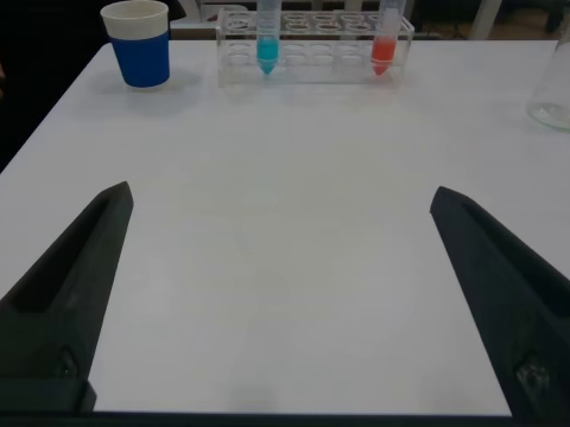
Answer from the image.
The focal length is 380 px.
Q: How long would a straight line from the blue tube at (x=268, y=33) to the point at (x=374, y=331) be?
A: about 36.3 centimetres
Q: Give me the depth of the point at (x=10, y=128).
A: about 71.0 centimetres
Q: What's the length of the vector from the point at (x=425, y=282) to the point at (x=537, y=237)?
A: about 11.4 centimetres
Q: Which one is less deep in the scene, the point at (x=35, y=69) or the orange tube?
A: the orange tube
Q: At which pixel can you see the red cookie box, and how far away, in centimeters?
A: not in frame
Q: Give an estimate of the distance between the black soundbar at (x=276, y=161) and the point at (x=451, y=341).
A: not in frame
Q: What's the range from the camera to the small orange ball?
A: not visible
